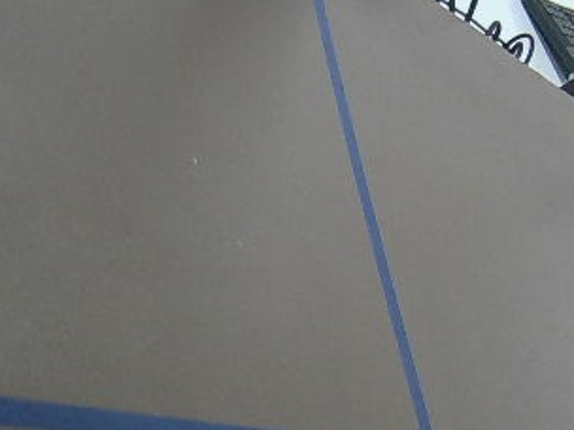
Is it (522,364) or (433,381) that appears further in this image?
(522,364)

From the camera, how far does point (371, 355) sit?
1.451ft

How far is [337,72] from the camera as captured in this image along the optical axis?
56.1cm

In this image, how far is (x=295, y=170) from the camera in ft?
1.56

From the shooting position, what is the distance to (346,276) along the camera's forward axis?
0.46 meters

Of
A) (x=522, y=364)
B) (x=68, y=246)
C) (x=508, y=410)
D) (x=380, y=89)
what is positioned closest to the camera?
(x=68, y=246)

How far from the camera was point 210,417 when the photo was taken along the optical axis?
34.5 cm

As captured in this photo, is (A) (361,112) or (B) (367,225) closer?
(B) (367,225)

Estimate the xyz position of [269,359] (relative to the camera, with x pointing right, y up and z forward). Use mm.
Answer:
(-8, -64, 387)

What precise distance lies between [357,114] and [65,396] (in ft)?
1.01

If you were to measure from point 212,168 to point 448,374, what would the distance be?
179 mm

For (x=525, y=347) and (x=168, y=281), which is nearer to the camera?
(x=168, y=281)

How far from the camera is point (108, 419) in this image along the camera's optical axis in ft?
1.02

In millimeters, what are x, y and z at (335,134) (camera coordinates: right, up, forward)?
(28, 47, 523)

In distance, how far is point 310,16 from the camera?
1.867 feet

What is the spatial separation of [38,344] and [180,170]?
0.415 ft

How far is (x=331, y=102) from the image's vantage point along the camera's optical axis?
1.764ft

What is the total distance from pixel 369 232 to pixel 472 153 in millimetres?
187

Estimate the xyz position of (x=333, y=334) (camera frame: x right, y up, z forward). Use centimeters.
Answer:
(2.3, -5.9, 42.9)

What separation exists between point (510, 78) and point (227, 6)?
14.43 inches

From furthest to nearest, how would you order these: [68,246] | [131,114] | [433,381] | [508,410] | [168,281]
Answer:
[508,410]
[433,381]
[131,114]
[168,281]
[68,246]

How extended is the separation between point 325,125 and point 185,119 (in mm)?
116

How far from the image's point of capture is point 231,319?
38.3 centimetres
